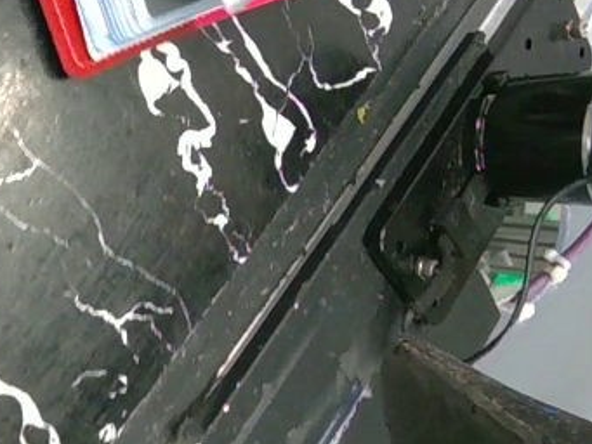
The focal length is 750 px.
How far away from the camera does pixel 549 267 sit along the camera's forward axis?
18.14 inches

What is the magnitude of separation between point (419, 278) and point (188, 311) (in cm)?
13.5

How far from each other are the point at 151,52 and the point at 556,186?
0.20 m

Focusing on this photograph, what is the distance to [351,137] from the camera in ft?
1.12

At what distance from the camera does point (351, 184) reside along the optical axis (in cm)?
34.4

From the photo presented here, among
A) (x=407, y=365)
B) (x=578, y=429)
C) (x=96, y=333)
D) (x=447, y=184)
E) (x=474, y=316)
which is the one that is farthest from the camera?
(x=474, y=316)

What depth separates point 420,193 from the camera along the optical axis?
1.213ft

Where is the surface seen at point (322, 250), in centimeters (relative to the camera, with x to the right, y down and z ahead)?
(1.0, 1.3, 33.6)

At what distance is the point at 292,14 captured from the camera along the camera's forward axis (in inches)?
12.14

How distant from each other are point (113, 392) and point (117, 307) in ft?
0.10

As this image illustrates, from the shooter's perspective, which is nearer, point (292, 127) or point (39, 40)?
point (39, 40)

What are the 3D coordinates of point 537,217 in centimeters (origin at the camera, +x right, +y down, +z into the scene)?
(12.7, -0.2, 43.1)

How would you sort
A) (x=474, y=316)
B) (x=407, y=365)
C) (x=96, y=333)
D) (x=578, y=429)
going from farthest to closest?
(x=474, y=316) > (x=96, y=333) > (x=407, y=365) > (x=578, y=429)

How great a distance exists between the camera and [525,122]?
370 mm

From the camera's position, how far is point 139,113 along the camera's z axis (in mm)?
260

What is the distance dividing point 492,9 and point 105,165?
24.5cm

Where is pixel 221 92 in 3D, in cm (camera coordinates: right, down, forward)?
(-2.9, -4.9, 28.6)

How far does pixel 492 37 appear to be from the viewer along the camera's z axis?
412 mm

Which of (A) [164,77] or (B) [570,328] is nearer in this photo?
(A) [164,77]

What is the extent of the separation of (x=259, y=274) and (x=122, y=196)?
0.245ft

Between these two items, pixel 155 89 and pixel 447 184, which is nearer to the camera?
pixel 155 89

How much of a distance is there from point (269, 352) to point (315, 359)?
0.03 m

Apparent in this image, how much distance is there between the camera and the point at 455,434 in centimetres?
11.7
